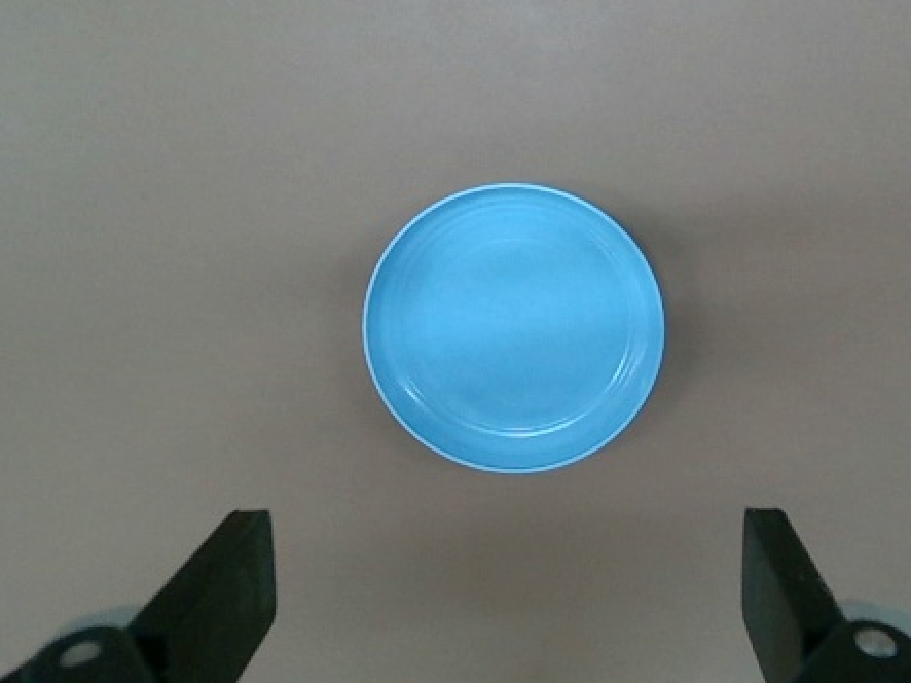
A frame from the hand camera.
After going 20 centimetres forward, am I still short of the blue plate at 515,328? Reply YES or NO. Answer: YES.
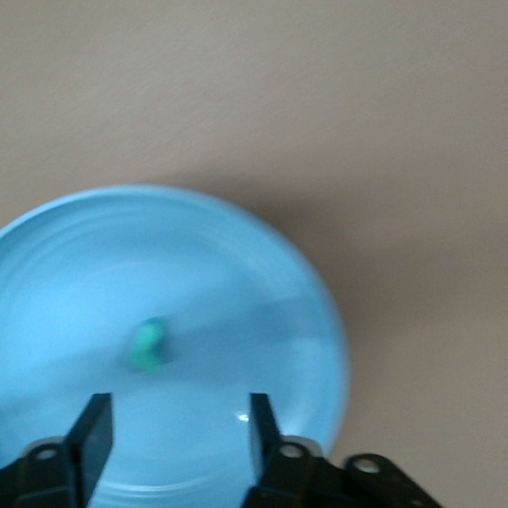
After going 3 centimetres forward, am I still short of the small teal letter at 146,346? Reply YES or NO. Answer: YES.
